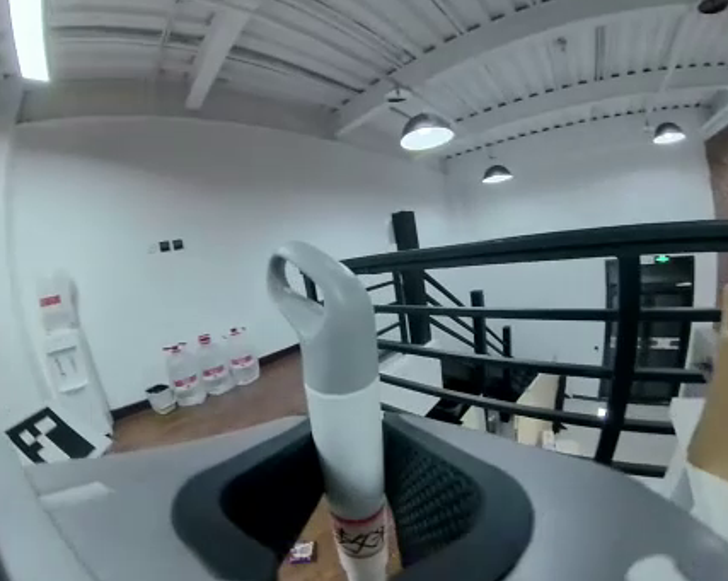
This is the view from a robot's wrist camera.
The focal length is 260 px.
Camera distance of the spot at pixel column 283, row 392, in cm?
That's 211.1cm.
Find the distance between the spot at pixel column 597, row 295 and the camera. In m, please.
About 4.313m.
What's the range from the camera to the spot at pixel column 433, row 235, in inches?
The spot at pixel column 433, row 235 sits about 213.2in away.
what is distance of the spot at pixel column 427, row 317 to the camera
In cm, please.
Around 234.5cm.
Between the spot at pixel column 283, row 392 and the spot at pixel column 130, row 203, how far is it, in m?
Best guess: 2.175m.
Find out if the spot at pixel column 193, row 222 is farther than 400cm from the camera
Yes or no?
no
